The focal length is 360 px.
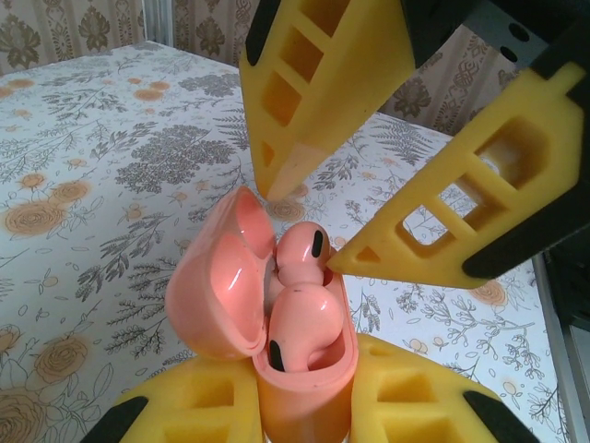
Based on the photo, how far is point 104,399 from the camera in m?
0.203

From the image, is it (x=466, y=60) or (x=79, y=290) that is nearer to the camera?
(x=79, y=290)

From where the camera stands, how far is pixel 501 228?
68mm

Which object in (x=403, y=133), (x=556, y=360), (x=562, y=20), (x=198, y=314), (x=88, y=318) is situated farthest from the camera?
(x=403, y=133)

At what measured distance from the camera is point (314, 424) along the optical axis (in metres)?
0.067

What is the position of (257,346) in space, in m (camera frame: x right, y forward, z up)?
(-0.007, 0.066, -0.023)

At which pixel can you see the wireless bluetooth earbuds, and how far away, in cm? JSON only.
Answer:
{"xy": [297, 253], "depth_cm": 9.5}

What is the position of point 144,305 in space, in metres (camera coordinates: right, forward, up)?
(-0.110, 0.255, -0.059)

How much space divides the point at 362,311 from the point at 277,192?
0.204 metres

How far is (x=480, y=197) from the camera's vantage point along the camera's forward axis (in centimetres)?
7.2

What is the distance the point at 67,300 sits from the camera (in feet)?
0.809

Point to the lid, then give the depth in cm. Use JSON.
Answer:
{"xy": [218, 295], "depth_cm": 6.2}

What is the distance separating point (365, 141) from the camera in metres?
0.524

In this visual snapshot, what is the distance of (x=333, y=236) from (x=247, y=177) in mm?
122

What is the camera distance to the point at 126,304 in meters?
0.253

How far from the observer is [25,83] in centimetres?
48.1

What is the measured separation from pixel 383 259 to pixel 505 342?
0.263 meters

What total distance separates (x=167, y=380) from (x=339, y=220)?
0.312m

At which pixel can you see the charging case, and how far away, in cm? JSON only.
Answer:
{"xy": [306, 406], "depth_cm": 6.5}

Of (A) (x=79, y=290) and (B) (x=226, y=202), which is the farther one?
(A) (x=79, y=290)
